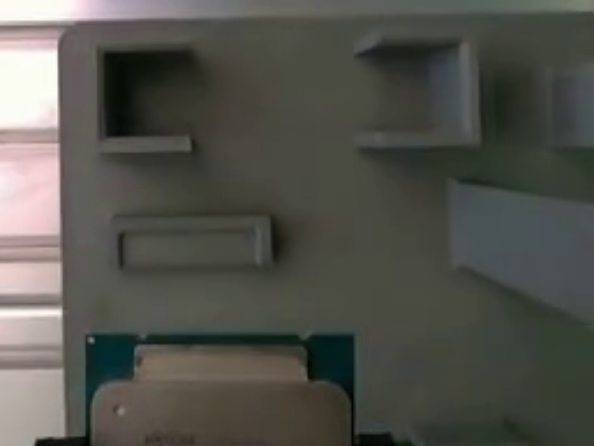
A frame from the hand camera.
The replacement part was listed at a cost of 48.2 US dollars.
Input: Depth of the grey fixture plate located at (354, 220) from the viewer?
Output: 14 inches
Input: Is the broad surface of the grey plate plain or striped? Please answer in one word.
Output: Plain
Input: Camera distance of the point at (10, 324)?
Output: 13 inches
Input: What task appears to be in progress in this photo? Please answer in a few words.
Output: Handling a computer processor
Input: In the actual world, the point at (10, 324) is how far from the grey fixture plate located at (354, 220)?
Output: 5 inches
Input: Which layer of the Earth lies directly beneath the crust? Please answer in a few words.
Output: The mantle
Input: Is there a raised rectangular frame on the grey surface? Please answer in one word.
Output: Yes
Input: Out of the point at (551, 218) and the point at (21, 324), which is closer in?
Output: the point at (551, 218)
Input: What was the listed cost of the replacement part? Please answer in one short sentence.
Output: The replacement part was listed at 48.2 US dollars.
